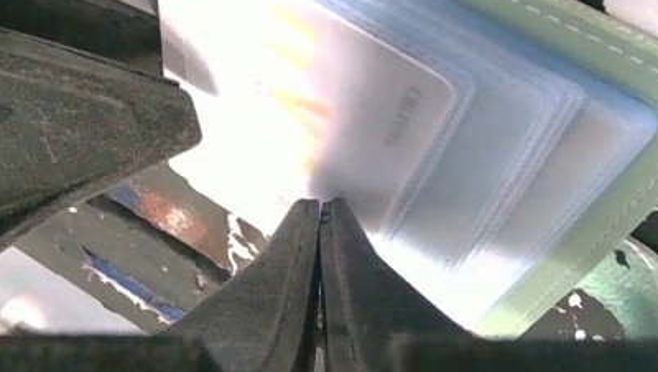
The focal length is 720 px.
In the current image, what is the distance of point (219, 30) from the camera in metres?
0.126

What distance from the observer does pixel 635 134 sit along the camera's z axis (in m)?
0.099

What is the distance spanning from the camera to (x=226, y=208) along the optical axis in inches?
8.15

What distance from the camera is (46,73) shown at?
11.1 centimetres

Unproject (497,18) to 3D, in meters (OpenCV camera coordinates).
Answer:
(0.024, -0.024, 0.099)

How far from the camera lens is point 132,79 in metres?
0.122

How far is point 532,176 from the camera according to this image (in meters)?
0.115

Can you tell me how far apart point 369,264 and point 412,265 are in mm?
47

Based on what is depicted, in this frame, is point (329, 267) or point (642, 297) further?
point (642, 297)

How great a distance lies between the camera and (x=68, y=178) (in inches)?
5.07

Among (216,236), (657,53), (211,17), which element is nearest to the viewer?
(657,53)

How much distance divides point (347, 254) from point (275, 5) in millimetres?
41

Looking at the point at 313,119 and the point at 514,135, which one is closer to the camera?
the point at 514,135

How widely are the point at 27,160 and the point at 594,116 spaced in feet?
0.300

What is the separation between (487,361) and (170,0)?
0.109 m

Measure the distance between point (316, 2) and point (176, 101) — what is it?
0.035 meters

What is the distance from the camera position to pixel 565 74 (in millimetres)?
98

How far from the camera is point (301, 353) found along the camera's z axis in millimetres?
73

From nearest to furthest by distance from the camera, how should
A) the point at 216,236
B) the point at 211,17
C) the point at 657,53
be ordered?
1. the point at 657,53
2. the point at 211,17
3. the point at 216,236

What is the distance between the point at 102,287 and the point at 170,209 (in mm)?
145

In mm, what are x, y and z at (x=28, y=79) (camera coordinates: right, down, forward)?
(-47, -17, 110)

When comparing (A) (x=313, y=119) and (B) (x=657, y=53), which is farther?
(A) (x=313, y=119)

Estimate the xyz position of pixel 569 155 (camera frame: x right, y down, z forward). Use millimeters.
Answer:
(36, -5, 107)
